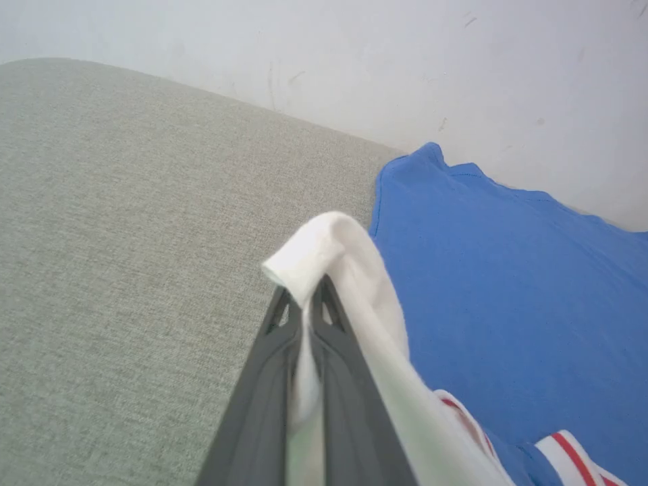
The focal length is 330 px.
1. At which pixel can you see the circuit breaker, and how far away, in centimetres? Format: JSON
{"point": null, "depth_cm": null}
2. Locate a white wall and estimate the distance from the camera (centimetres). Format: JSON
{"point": [495, 67], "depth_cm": 44.2}
